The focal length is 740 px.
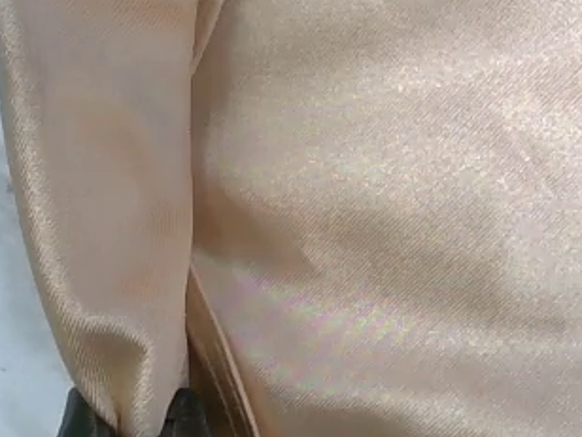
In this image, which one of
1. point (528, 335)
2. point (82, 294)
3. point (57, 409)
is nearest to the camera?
point (82, 294)

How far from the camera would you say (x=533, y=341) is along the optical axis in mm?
132

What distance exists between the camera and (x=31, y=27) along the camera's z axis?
4.41 inches

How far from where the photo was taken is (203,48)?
0.449ft

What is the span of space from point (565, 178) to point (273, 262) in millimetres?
51

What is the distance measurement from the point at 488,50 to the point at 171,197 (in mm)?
57

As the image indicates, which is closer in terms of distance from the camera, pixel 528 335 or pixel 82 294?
pixel 82 294

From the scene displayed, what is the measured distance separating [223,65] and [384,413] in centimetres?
7.0

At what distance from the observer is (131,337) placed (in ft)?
0.367

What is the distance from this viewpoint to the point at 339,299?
0.138 metres

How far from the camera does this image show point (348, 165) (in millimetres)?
135

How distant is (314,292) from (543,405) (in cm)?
4.4

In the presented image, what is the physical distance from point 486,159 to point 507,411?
0.043 metres

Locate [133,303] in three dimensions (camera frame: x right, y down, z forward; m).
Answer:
(-0.025, 0.013, 0.114)

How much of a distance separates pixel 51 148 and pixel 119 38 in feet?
0.069

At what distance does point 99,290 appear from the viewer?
0.112m

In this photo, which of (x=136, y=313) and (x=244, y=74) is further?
(x=244, y=74)

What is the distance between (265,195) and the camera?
13.7 centimetres

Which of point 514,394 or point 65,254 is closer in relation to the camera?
point 65,254

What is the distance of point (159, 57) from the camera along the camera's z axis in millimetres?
125

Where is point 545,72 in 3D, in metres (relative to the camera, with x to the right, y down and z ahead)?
(0.040, -0.023, 0.129)

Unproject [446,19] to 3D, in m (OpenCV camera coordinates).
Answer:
(0.025, -0.032, 0.132)

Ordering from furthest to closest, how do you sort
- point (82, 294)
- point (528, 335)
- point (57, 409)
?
point (57, 409) → point (528, 335) → point (82, 294)
